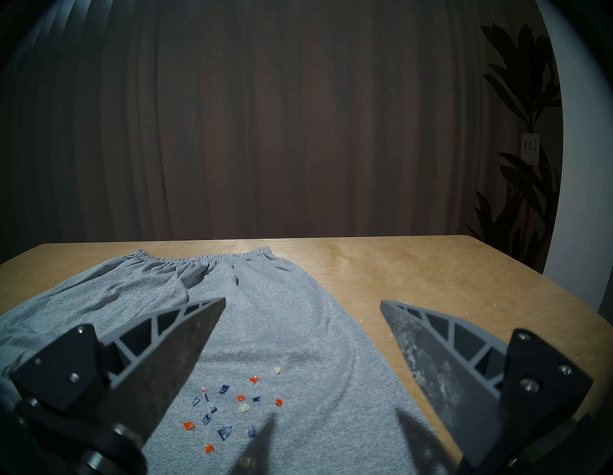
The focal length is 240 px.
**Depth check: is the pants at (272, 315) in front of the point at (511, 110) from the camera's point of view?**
Yes.

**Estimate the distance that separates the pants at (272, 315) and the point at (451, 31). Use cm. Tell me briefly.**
A string stretched from the pants at (272, 315) to the point at (451, 31) would measure 141.4 centimetres.

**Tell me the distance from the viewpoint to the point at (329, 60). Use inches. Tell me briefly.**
The distance from the camera to the point at (329, 60) is 37.2 inches.

